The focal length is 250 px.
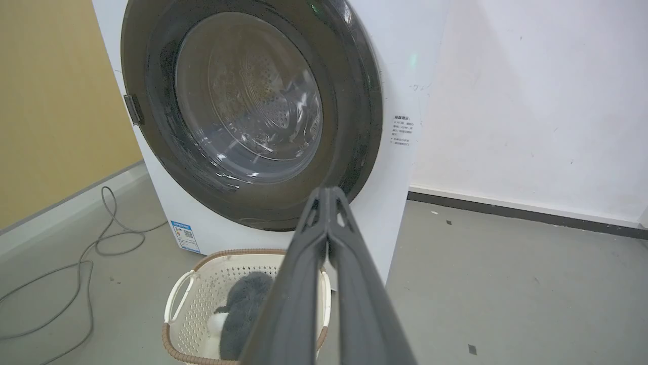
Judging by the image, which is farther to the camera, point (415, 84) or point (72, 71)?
point (72, 71)

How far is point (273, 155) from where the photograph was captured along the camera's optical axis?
1.740 ft

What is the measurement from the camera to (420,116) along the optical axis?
36.7 centimetres

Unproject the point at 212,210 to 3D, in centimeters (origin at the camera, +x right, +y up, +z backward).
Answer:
(-24.9, -6.9, -56.5)

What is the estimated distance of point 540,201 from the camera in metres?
0.875

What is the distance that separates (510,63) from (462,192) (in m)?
0.454

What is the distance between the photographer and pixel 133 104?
18.70 inches

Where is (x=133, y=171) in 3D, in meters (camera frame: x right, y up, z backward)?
(-0.883, 0.044, -1.149)

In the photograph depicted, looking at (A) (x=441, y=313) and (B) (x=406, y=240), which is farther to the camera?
(B) (x=406, y=240)

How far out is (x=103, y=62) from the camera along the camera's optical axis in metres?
0.919

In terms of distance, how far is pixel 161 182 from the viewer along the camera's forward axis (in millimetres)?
621

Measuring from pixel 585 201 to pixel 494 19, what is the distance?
0.714m

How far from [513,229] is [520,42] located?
62.1cm

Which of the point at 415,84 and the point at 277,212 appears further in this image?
the point at 277,212

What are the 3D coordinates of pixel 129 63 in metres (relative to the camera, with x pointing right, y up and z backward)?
(-0.347, 0.211, -0.435)

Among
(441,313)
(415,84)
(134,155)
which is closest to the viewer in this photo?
(415,84)

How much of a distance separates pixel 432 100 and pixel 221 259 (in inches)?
30.64

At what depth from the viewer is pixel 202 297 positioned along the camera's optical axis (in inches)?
21.82

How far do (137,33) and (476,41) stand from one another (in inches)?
32.24

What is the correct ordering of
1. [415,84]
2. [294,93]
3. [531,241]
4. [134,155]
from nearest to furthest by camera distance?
1. [415,84]
2. [294,93]
3. [531,241]
4. [134,155]

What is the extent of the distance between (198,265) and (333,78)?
486 millimetres

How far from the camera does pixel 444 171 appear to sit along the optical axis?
918 millimetres

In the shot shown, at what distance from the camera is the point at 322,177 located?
0.441 metres
